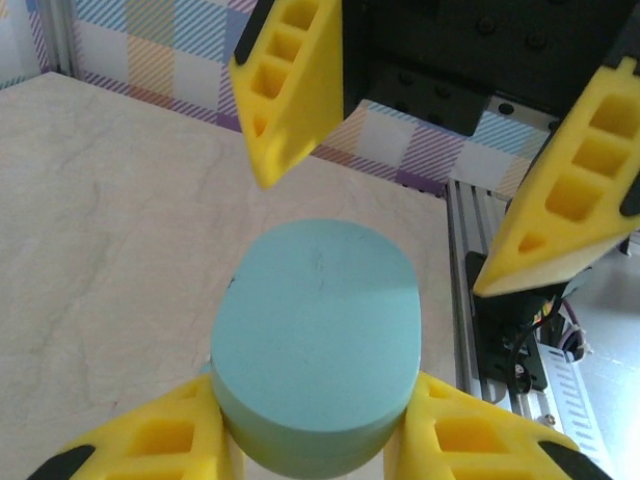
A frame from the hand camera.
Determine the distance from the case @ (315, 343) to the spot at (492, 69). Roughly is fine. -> It comes to 5 inches.
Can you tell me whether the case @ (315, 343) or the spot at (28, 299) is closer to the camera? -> Pretty sure it's the case @ (315, 343).
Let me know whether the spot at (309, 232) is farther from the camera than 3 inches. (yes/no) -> Yes.
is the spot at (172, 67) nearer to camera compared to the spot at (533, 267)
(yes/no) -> No.
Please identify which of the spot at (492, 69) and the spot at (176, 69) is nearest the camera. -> The spot at (492, 69) is nearer.
